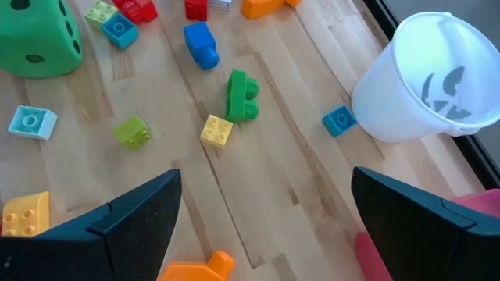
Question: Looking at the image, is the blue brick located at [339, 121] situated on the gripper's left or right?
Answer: right

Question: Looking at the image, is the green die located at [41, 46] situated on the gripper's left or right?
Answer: left

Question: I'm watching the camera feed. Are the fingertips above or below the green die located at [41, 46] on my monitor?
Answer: below

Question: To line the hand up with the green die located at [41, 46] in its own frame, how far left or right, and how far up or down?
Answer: 24.0 centimeters left / 5.4 centimeters up

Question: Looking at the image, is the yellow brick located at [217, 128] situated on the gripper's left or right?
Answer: left

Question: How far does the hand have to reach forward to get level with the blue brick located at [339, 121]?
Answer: approx. 23.6 centimeters

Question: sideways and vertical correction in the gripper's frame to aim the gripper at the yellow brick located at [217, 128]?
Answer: 5.1 centimeters left / 4.3 centimeters down

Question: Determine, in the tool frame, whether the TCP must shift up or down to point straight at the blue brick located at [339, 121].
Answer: down

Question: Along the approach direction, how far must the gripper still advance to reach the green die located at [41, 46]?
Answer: approx. 19.9 centimeters

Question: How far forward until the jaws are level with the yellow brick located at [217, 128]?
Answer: approx. 20.6 centimeters

